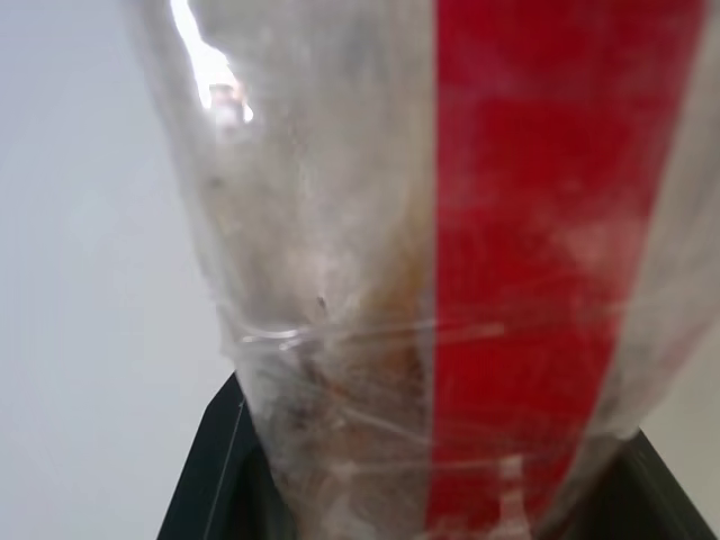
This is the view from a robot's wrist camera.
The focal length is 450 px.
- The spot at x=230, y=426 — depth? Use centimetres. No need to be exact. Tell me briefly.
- The range from the camera to the spot at x=230, y=426 is 7 cm.
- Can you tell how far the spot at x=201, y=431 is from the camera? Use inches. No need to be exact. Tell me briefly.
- In this image, the depth of the spot at x=201, y=431 is roughly 3 in.
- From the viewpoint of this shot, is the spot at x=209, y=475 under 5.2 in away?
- yes
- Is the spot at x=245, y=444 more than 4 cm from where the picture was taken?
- yes
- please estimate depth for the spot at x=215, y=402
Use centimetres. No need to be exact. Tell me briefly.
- The spot at x=215, y=402 sits 8 cm from the camera.
